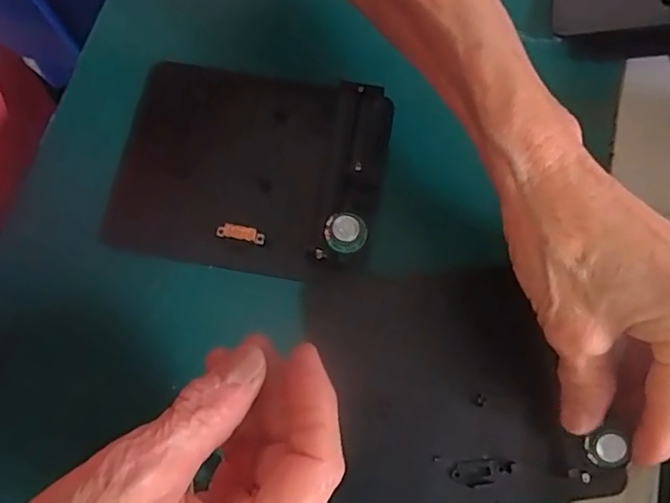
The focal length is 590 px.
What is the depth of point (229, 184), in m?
0.29
